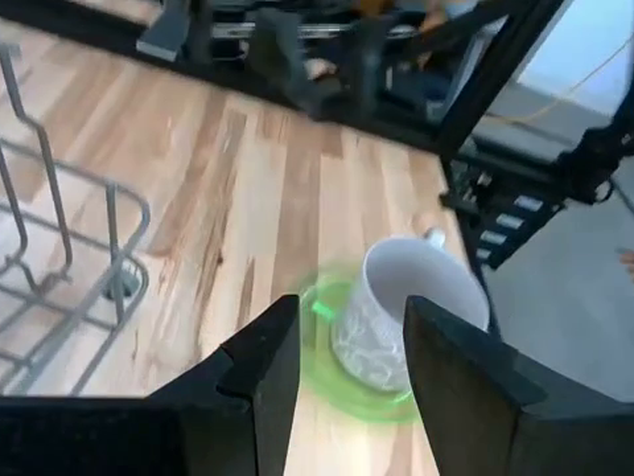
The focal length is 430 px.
Input: The point at (x=53, y=386) and the point at (x=593, y=263): which one is nearer to the camera?
Output: the point at (x=53, y=386)
Input: Determine whether the point at (x=610, y=73) is positioned farther from the camera than the point at (x=160, y=204).
Output: yes
Input: Which is the more faraway one, the point at (x=251, y=73) or the point at (x=544, y=255)?
Output: the point at (x=544, y=255)
Input: How far does the point at (x=251, y=73) sit from the point at (x=234, y=150)?
Output: about 0.138 m
Input: i need the depth for the point at (x=234, y=150)
Output: about 0.509 m
Input: Let me check the distance from the point at (x=593, y=263) to the point at (x=53, y=386).
Output: about 2.198 m
